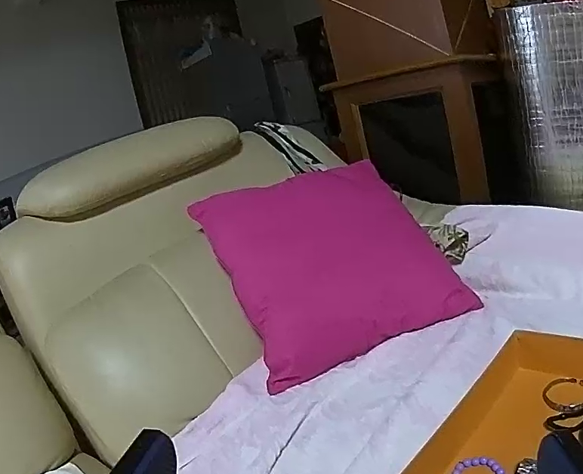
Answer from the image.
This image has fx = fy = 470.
Is the point at (564, 202) more in the foreground than the point at (377, 206)? Reply YES or NO.
NO
Is the point at (254, 312) more in the foreground than the point at (159, 28)? Reply YES or NO.
YES
Is the point at (554, 27) more in the foreground than the point at (295, 1)? Reply YES or NO.
YES
Give me the range from the camera to the point at (90, 42).
399.2 cm
